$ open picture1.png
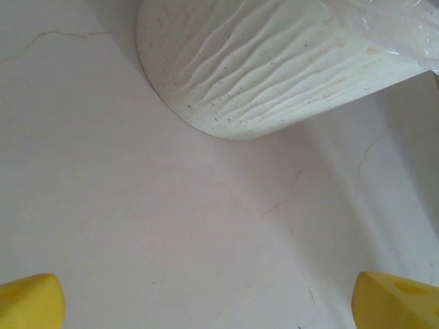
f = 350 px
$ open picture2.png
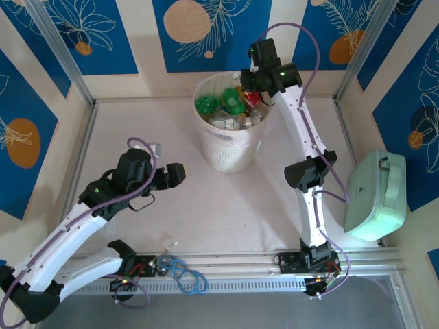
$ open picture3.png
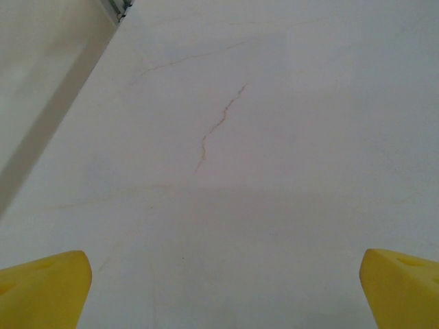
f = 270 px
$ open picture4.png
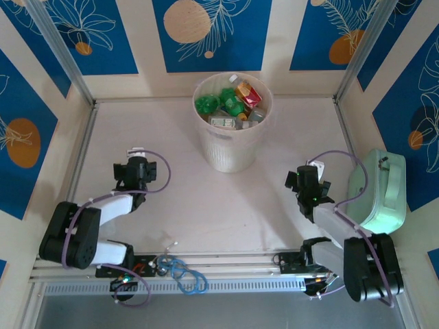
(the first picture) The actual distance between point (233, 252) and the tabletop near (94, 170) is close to 16.2 centimetres.
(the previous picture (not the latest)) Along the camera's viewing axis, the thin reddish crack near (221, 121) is 22.7 centimetres out.
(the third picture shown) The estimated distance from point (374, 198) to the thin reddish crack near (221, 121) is 12.7 centimetres.
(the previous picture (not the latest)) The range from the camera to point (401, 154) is 16.8 centimetres.
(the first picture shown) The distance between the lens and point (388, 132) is 56.6 centimetres.
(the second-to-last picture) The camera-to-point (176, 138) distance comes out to 23.2 centimetres.
